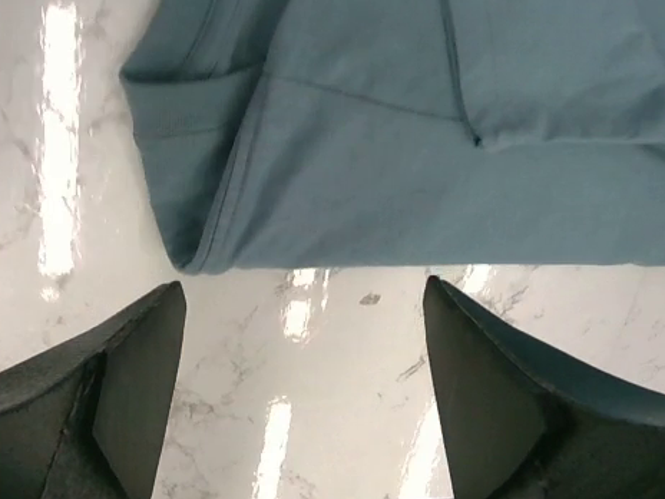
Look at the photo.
1. how far between point (399, 33) and point (402, 101)
(in cm) Return JSON.
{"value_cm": 2.9}
2. What's the 3D distance point (479, 379) to point (73, 306) (cm)? Return JSON.
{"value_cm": 20.0}
3. Quick sanity check: point (320, 331) more than 20cm out from the camera? Return JSON.
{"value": true}
4. What's the range from the camera to point (73, 306) (cm)? Return JSON.
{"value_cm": 24.6}
5. Which is nearest the camera out of point (148, 439) and point (399, 33)? Return JSON.
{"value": "point (148, 439)"}
6. Let me know the depth of point (479, 379). (in cm) Return JSON.
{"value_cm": 10.5}
7. Quick one: depth of point (410, 294) (cm)? Return JSON.
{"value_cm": 29.4}
